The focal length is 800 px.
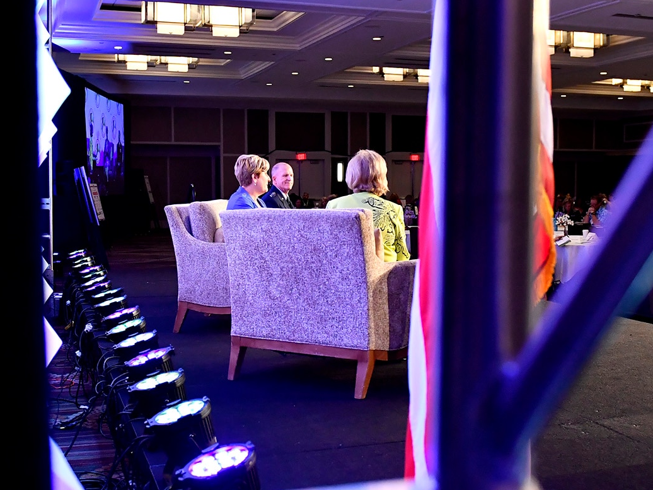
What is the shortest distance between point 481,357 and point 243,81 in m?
15.1

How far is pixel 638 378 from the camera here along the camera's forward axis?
3905 millimetres

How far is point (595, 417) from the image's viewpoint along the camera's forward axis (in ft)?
10.6

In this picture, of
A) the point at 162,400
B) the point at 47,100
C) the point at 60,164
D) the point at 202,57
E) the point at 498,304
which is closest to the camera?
the point at 498,304

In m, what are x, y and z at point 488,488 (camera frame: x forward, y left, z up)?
(0.34, -0.07, -0.10)

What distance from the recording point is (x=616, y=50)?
38.8 ft

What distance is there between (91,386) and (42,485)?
3833 mm

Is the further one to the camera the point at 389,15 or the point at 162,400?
the point at 389,15

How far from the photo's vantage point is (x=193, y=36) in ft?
35.6

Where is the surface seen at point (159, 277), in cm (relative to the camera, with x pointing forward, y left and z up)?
(884, 184, -36)

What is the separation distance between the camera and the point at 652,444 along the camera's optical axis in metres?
2.88

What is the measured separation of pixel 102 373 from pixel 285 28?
319 inches

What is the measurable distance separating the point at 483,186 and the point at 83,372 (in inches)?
151

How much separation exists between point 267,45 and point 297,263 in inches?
316

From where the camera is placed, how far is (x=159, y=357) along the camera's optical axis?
2.49m

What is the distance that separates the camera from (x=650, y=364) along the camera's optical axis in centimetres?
423

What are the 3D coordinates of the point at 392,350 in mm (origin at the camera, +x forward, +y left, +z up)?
(3803, -318, -505)

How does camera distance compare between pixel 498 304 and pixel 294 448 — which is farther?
pixel 294 448

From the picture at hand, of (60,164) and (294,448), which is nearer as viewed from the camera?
(294,448)

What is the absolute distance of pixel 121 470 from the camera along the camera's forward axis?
2506mm

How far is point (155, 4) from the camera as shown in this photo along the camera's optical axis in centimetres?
948

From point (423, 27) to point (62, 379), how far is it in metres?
6.49

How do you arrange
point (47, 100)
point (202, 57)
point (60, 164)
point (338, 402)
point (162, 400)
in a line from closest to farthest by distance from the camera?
point (47, 100), point (162, 400), point (338, 402), point (60, 164), point (202, 57)
